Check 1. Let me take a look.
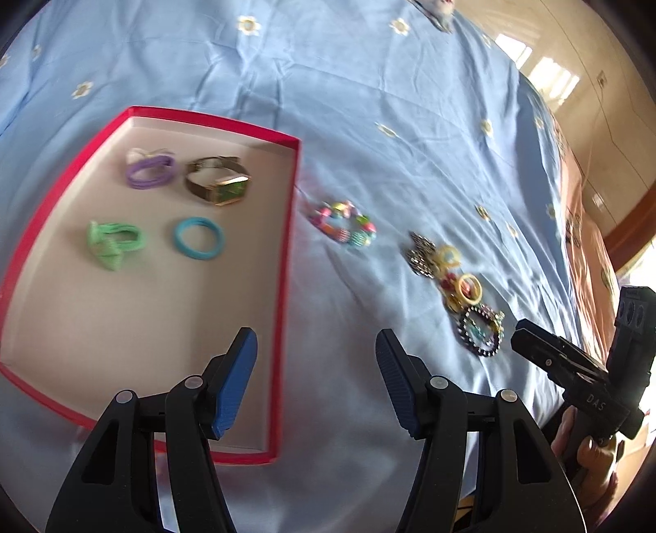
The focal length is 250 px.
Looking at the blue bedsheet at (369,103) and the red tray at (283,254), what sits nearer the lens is the red tray.
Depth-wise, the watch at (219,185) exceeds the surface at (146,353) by 5.7 centimeters.
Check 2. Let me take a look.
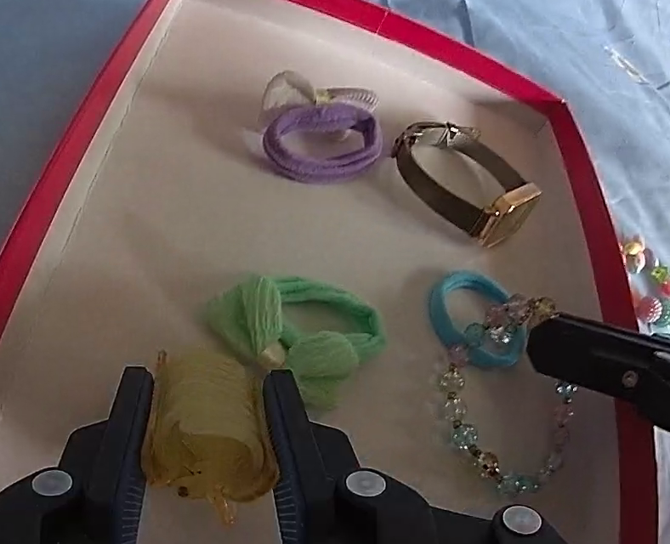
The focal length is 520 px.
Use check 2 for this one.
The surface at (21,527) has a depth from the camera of 5.8 centimeters.
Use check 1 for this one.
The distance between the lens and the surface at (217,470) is 10.6 centimeters.
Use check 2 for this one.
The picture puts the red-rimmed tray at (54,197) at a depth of 12.0 centimeters.
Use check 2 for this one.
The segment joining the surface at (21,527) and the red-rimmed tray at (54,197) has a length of 8.9 centimeters.
